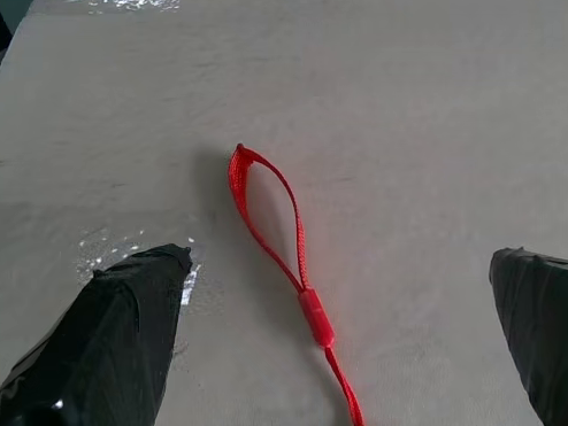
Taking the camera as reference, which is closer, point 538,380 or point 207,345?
point 538,380

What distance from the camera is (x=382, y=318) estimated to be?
0.452 feet

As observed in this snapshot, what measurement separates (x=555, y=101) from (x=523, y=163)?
0.04 metres

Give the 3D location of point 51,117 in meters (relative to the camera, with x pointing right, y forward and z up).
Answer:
(-0.090, 0.176, 0.037)

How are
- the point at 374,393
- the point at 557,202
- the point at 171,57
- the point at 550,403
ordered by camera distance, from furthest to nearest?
the point at 171,57 > the point at 557,202 > the point at 374,393 > the point at 550,403

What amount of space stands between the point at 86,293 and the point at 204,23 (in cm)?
16.1

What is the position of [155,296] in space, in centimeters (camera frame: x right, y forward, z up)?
(-2.4, 8.4, -1.5)

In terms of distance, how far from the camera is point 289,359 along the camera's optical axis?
0.13m

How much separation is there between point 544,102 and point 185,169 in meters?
0.14

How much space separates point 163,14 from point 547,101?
16.7cm

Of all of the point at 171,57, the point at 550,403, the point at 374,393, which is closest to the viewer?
the point at 550,403

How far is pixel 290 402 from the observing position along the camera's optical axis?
12.7cm

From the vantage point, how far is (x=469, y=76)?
7.31 inches

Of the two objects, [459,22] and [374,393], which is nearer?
[374,393]

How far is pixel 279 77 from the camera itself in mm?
186

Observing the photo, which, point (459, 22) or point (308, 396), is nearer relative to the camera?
point (308, 396)

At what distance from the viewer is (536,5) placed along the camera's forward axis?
0.21 m

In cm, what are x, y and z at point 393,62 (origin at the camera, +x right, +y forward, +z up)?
(4.6, 19.0, 6.3)

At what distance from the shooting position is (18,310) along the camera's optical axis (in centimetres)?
14.0

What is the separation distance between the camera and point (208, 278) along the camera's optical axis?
0.14 meters

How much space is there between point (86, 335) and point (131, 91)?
140 mm

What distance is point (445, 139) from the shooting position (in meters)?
0.17
